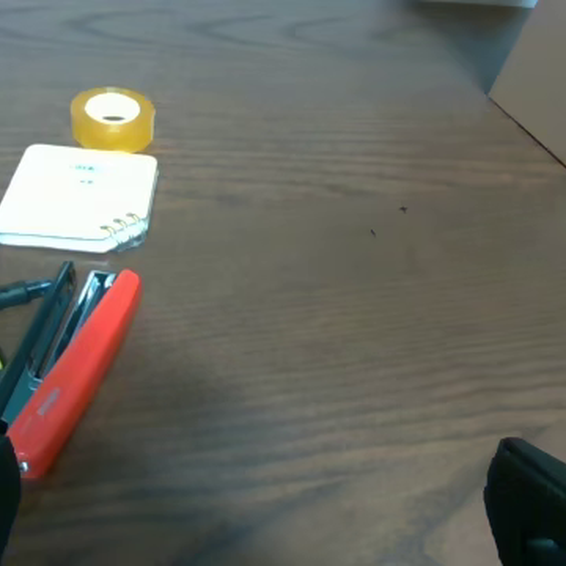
> How long is a straight line from the fingertips to the notebook?
Roughly 0.234 meters.
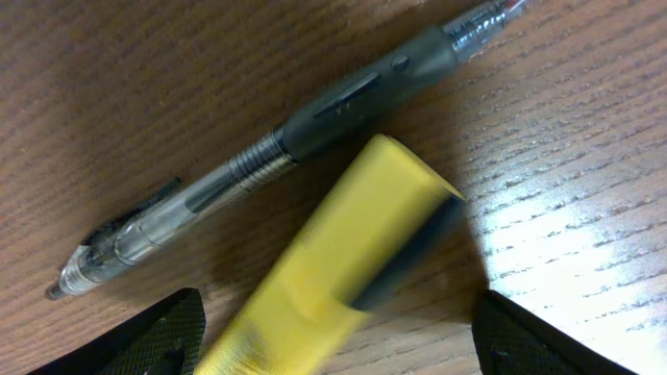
> How long is a straight line from the fingertips to the yellow marker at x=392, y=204?
Roughly 0.041 meters.
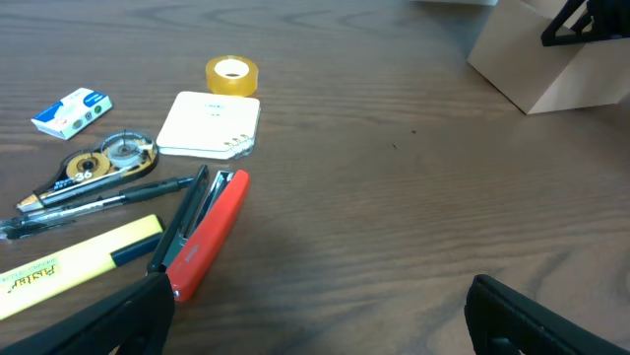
> How long is a straight line from the fingertips to the yellow marker at x=64, y=269?
Roughly 0.181 meters.
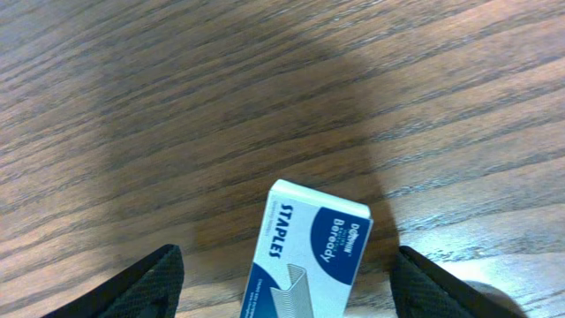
> How long is a straight line from the fingertips to the small blue-white carton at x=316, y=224?
Roughly 0.021 meters.
